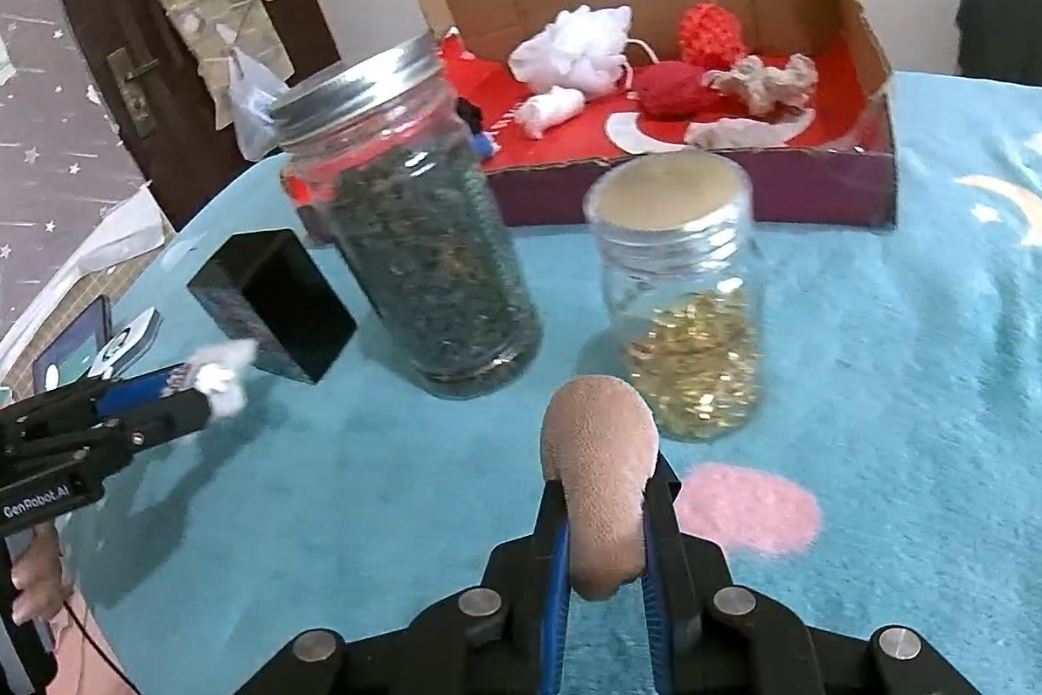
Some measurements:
<question>For my depth test, please say which of the black box and the small jar at (671, 218) is the farther object.</question>
<answer>the black box</answer>
<question>Tell me the width of the small jar at (671, 218) in the real world.</question>
<answer>approximately 4.2 centimetres</answer>
